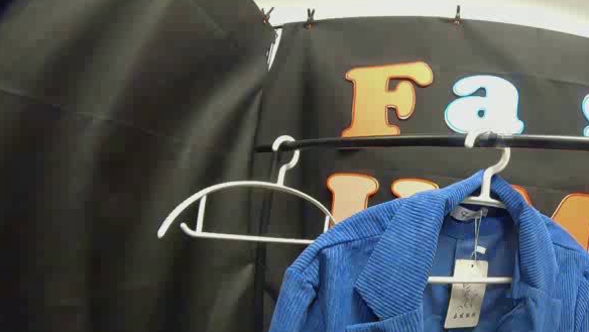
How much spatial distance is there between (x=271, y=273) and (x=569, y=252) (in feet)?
2.783

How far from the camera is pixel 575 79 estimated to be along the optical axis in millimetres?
666

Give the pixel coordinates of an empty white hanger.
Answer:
[244, 208]

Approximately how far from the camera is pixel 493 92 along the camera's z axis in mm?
779

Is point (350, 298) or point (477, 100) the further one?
point (477, 100)

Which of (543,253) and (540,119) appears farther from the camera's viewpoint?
(540,119)

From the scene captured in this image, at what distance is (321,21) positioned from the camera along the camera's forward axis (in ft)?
3.869

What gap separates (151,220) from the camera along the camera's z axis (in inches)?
29.33

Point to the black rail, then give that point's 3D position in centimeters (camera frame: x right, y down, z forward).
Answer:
(577, 143), at (27.3, -3.9, 23.0)

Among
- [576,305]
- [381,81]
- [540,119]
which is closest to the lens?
[576,305]

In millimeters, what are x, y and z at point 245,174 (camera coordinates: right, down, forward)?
(-160, 25, 1042)

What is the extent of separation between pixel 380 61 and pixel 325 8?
0.437 meters

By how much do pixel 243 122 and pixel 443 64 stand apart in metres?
0.673

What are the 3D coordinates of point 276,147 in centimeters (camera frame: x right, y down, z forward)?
(-3.0, -3.3, 52.7)

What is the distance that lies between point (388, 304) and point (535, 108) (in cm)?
81.0

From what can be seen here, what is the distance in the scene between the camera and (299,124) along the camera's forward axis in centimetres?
105.0

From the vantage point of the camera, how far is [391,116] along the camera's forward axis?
0.904m

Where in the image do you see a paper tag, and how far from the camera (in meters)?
(466, 294), 0.281 meters

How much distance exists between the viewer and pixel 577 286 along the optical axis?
24.4 cm

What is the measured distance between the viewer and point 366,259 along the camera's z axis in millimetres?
281
